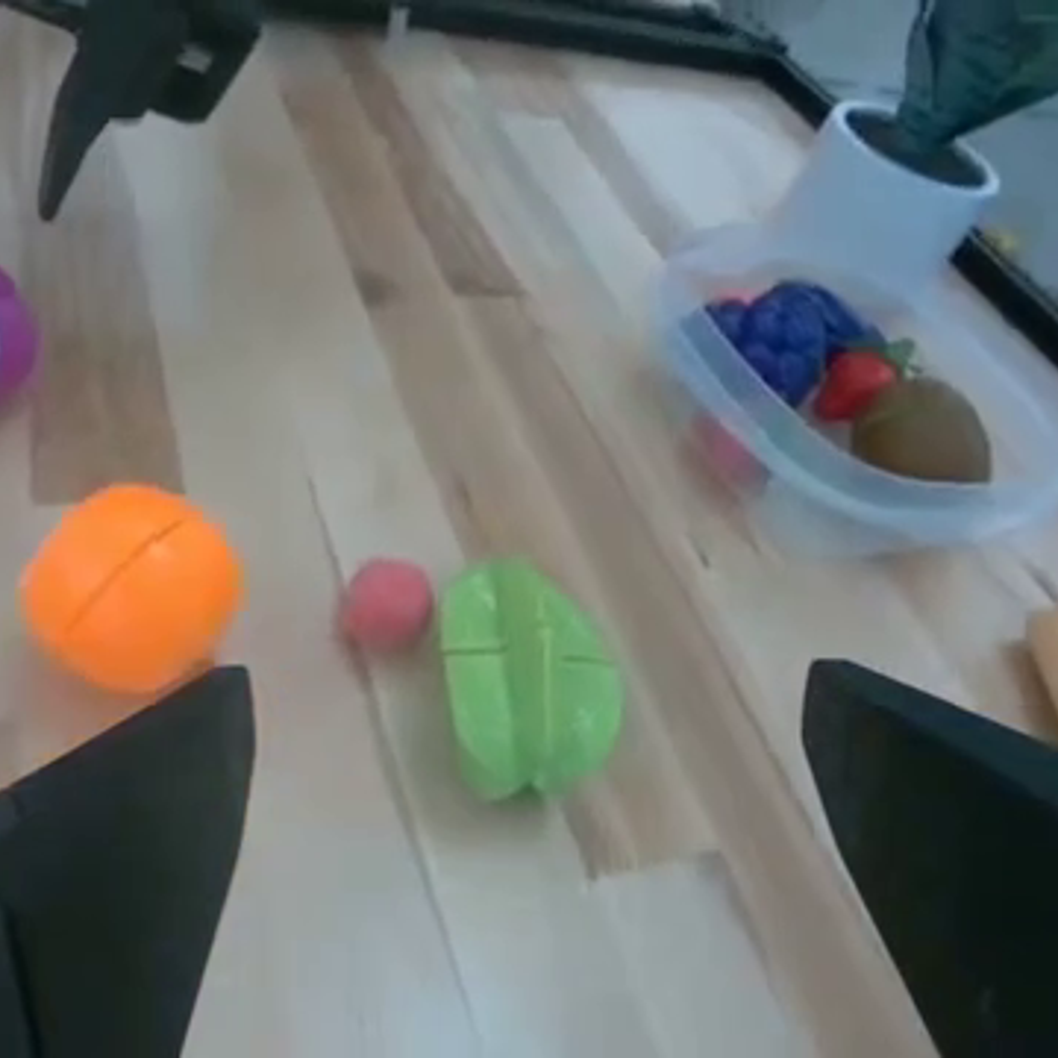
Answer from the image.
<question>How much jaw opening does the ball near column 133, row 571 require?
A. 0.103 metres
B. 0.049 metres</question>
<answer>B</answer>
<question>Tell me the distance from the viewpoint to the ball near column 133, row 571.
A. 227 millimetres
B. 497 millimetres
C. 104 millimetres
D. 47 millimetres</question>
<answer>A</answer>
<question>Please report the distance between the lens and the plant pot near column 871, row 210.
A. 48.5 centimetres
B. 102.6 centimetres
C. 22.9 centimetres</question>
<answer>A</answer>
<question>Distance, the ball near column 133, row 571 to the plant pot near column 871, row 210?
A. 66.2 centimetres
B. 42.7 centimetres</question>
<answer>B</answer>
